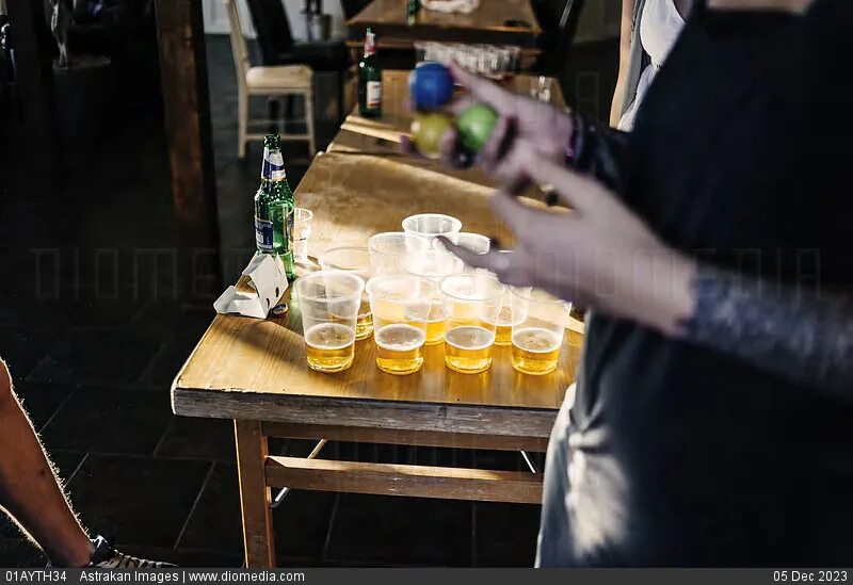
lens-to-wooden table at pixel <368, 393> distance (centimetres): 169
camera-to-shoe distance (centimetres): 212
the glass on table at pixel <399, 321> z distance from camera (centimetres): 176
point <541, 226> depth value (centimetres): 119
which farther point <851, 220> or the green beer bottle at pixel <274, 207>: green beer bottle at pixel <274, 207>
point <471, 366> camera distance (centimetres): 174
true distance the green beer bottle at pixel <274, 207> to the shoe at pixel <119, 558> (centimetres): 65
